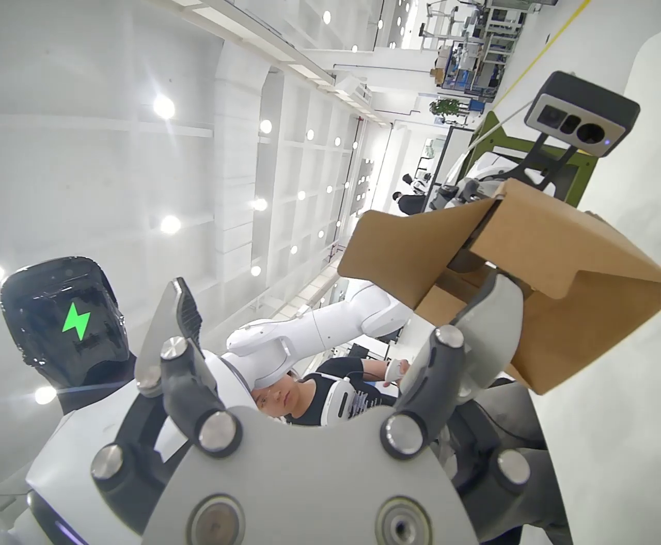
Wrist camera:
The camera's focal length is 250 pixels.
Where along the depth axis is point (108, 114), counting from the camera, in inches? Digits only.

100

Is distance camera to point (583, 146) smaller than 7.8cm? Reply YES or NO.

NO

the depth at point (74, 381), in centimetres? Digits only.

37

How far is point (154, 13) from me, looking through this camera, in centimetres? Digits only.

255

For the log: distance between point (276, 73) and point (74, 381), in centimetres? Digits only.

509

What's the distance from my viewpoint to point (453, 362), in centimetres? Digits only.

7

